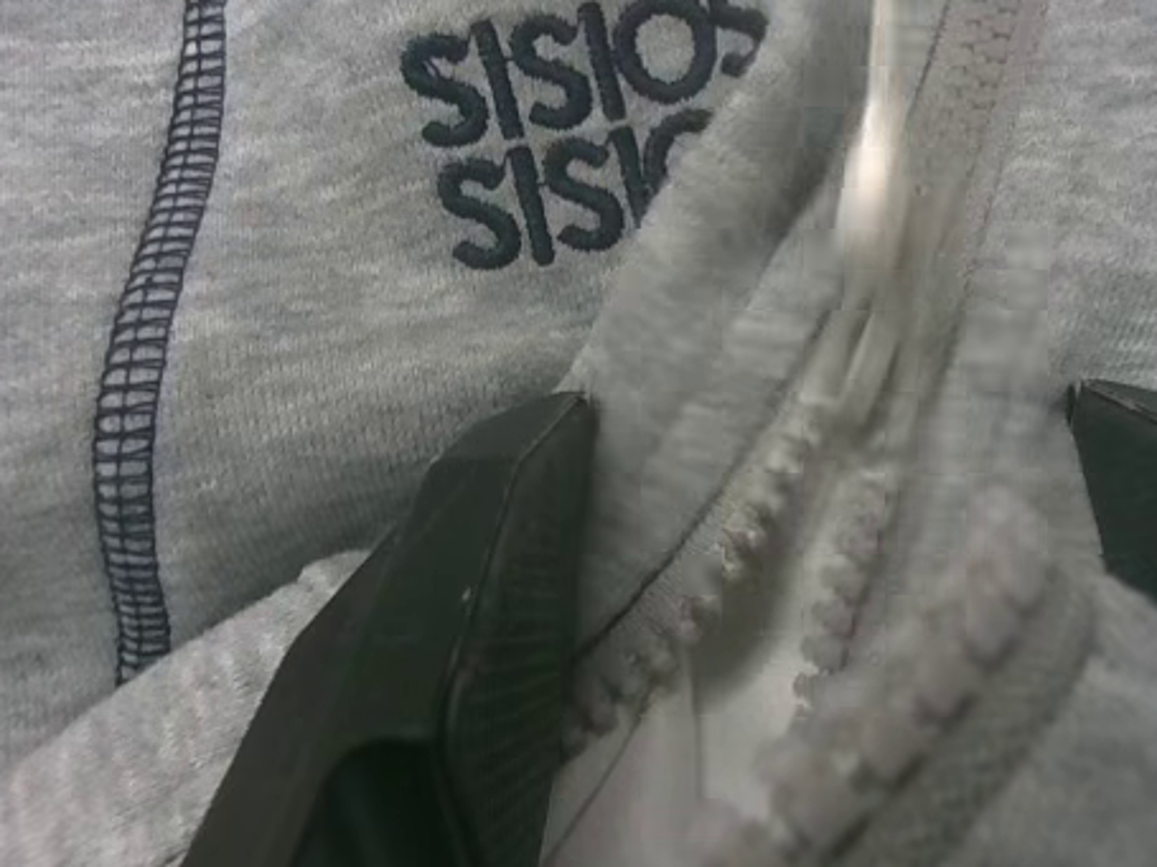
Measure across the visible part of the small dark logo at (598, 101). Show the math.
Actual span ≈ 2.3 cm
Edge pixels: (578, 9), (626, 227)
Apparent span = √((626 − 578)² + (227 − 9)²) = 223 px
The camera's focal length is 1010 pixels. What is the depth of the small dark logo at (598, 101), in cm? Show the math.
Depth = focal length × actual span / apparent span = 1010 × 2.3 / 223 = 10.4 cm
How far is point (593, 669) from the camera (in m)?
0.091
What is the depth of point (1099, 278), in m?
0.100
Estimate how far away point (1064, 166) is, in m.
0.101
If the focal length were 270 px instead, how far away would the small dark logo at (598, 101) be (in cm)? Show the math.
Depth = focal length × actual span / apparent span = 270 × 2.3 / 223 = 2.8 cm
